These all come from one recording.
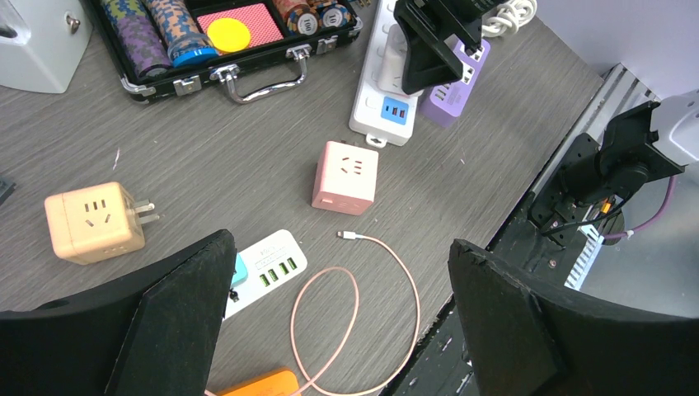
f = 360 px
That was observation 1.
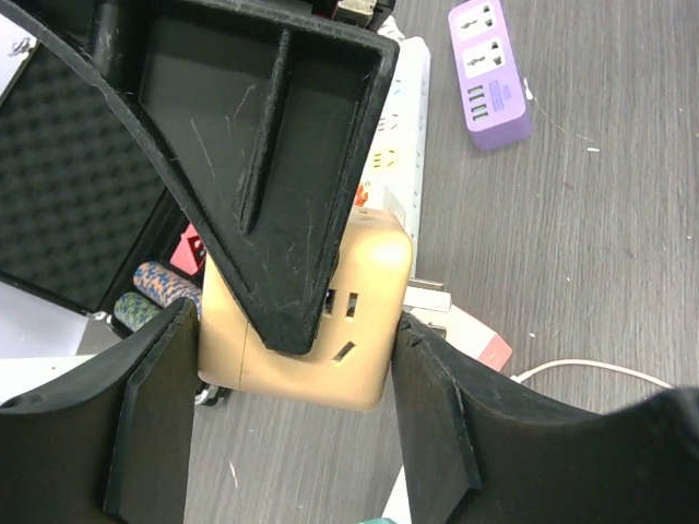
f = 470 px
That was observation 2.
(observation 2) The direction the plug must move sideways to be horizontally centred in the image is left.
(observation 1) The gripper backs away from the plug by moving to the right.
